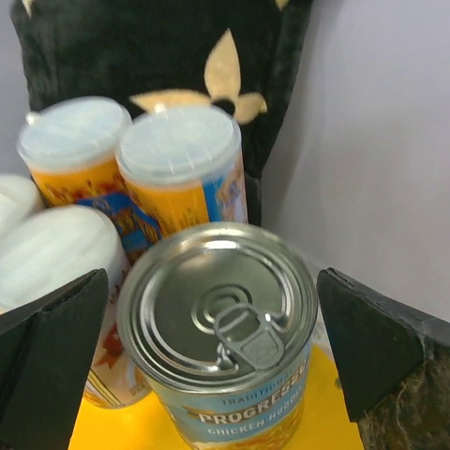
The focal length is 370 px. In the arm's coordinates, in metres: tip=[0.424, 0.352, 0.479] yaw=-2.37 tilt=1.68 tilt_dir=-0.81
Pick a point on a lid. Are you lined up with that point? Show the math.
Lid: pixel (218, 302)
Going straight down, the gripper lands at: (217, 297)
Error right in the picture ≈ 0.001 m
Error up in the picture ≈ -0.002 m
Picture right, in the arm's axes = (cos(yaw), sin(yaw)) = (cos(-2.37), sin(-2.37)) = (-0.717, -0.697)
Picture up, in the arm's axes = (-sin(yaw), cos(yaw)) = (0.697, -0.717)
Move = error right * picture right + error up * picture up = 0.001 * (-0.717, -0.697) + (-0.002) * (0.697, -0.717) = (-0.002, 0.001) m
Goal = tip + move = (0.424, 0.352) + (-0.002, 0.001) = (0.422, 0.353) m
Distance to move = sqrt((-0.002)^2 + 0.001^2) = 0.002 m
Lined up (within 0.02 m)? 0.002 < 0.02, so yes
